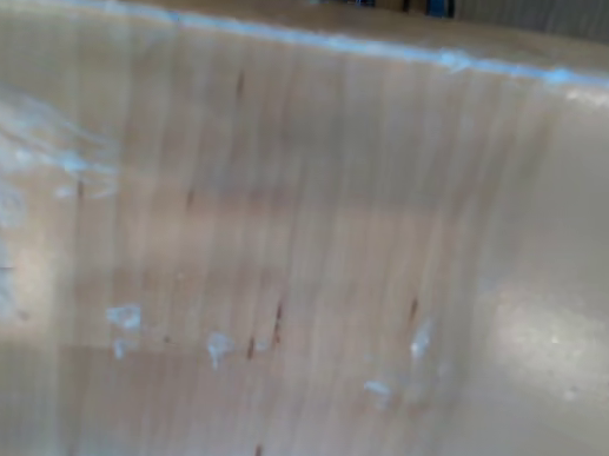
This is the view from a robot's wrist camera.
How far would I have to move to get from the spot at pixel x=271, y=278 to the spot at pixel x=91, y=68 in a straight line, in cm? roughly 5.2 cm
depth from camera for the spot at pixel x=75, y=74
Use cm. roughly 12.6 cm
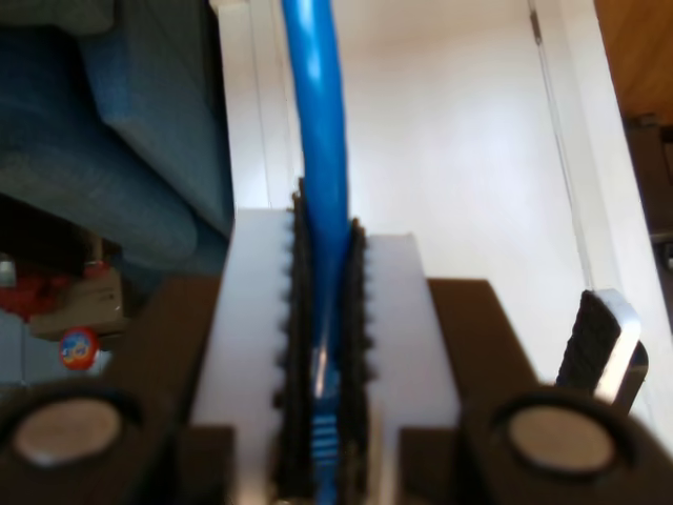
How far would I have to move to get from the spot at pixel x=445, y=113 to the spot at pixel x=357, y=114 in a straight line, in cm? roughly 23.6 cm
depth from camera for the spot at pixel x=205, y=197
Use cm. roughly 149.7 cm
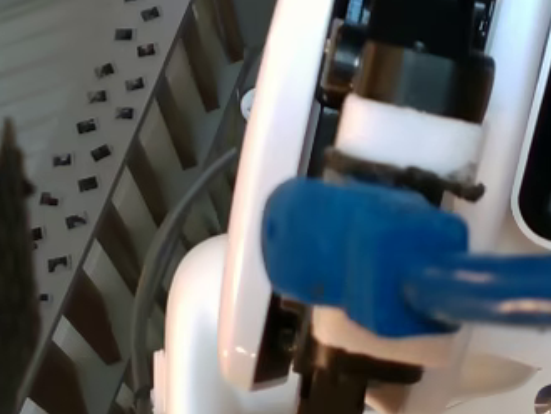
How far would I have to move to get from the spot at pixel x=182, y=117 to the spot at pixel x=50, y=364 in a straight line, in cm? roughly 86.6 cm
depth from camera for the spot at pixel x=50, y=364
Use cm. roughly 268.7 cm
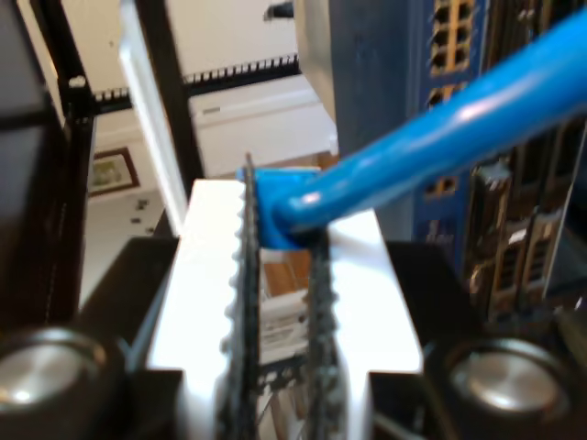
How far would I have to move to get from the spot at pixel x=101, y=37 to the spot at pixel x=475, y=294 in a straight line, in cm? roughly 281.2 cm
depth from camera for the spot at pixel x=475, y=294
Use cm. roughly 53.1 cm
